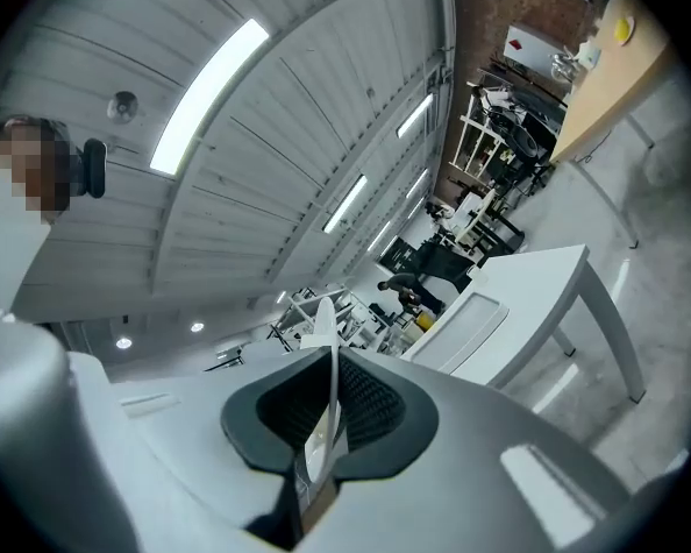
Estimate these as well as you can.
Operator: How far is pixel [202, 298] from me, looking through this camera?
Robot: The distance between the lens and pixel [202, 298] is 1.68 m.
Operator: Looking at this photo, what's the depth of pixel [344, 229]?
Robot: In camera coordinates, pixel [344, 229] has a depth of 3.30 m.
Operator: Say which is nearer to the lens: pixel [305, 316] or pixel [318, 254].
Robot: Looking at pixel [305, 316] and pixel [318, 254], the camera sits closer to pixel [305, 316].
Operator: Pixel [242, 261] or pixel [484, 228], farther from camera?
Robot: As for pixel [242, 261] and pixel [484, 228], the farther away is pixel [242, 261].
